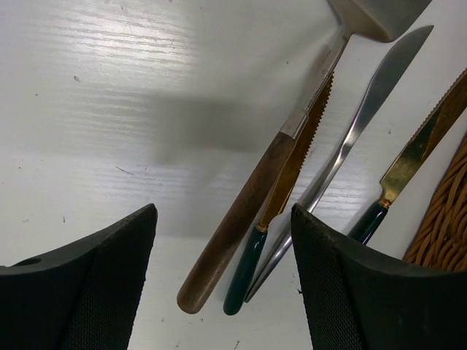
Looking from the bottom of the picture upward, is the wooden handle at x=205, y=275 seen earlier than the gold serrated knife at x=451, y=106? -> yes
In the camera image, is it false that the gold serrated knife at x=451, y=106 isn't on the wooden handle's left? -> no
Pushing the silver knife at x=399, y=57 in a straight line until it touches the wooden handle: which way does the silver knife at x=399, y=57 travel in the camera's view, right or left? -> left
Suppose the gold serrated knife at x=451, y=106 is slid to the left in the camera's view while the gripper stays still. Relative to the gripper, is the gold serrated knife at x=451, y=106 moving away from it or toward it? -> toward it
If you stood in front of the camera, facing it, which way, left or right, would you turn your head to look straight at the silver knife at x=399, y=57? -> left
